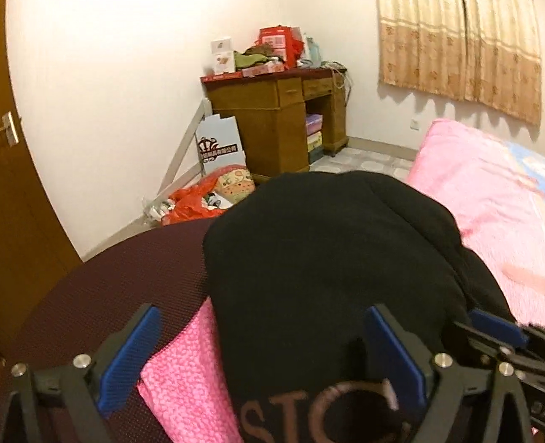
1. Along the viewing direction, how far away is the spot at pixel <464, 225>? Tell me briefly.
The spot at pixel <464, 225> sits 13.2 in from the camera.
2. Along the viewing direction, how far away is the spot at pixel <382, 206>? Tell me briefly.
The spot at pixel <382, 206> sits 7.6 in from the camera.
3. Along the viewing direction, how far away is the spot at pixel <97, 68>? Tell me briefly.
The spot at pixel <97, 68> sits 34.5 in from the camera.
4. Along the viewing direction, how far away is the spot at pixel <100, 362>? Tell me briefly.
The spot at pixel <100, 362> sits 2.4 in from the camera.
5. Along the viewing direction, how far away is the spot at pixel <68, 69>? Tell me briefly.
The spot at pixel <68, 69> sits 29.6 in from the camera.
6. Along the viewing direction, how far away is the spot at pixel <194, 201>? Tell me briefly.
The spot at pixel <194, 201> sits 55.3 in from the camera.
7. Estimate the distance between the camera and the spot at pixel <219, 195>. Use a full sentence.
The range from the camera to the spot at pixel <219, 195> is 56.9 in.
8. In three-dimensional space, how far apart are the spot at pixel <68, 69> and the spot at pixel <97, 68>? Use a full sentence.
Taking depth into account, the spot at pixel <68, 69> and the spot at pixel <97, 68> are 6.2 in apart.
